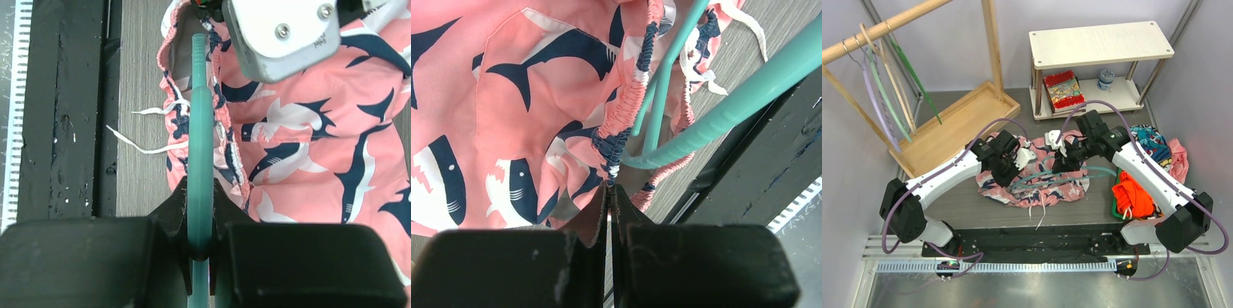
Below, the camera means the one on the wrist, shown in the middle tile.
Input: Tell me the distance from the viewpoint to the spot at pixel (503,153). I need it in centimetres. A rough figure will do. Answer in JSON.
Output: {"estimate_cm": 19}
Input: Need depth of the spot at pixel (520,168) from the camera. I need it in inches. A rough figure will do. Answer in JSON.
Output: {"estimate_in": 8}
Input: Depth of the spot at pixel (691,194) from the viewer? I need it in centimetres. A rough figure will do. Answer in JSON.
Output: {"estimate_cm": 30}
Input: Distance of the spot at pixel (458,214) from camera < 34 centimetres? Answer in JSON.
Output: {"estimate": true}
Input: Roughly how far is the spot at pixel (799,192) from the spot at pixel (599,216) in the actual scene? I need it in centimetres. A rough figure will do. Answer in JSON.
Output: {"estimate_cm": 31}
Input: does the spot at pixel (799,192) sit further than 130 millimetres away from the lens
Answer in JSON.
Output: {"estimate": true}
